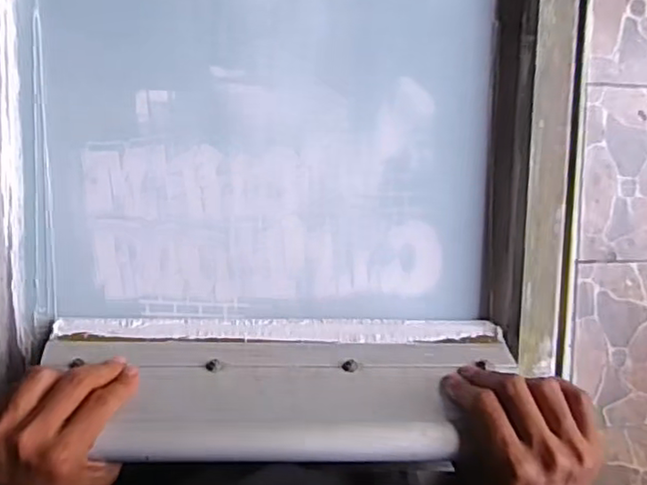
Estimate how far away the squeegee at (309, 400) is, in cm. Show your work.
Endpoints: (42, 364), (516, 370)
Physical span ≈ 34.5 cm
Span in pixels = √((516 - 42)² + (370 - 364)²) = 474 px
Focal length ≈ 630 px
Distance = focal length · physical span / span in pixels = 630 · 34.5 / 474 = 45.9 cm
